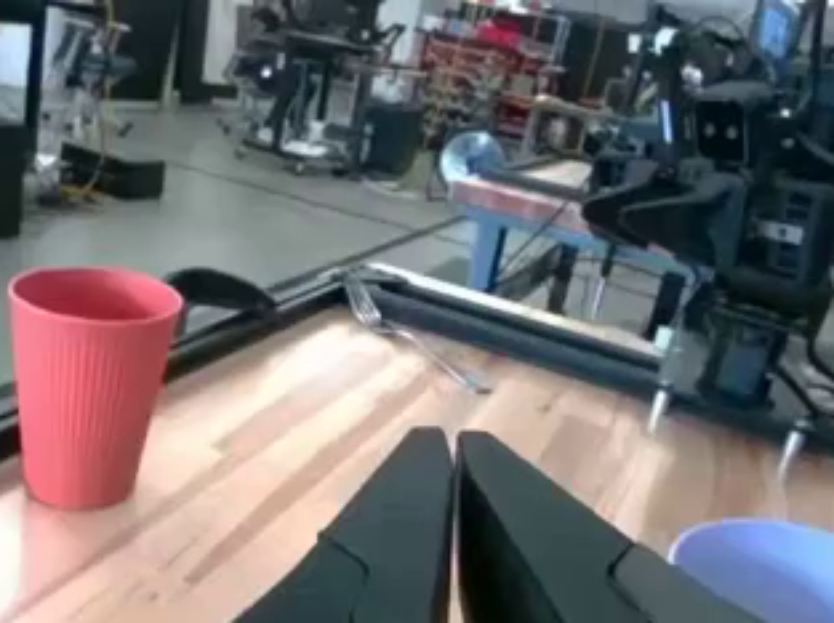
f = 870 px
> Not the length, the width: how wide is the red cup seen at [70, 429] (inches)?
I'd say 2.6in.
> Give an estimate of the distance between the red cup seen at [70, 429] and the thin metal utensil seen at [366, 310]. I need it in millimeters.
Close to 438mm.
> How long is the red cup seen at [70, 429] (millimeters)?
Estimated 125mm.
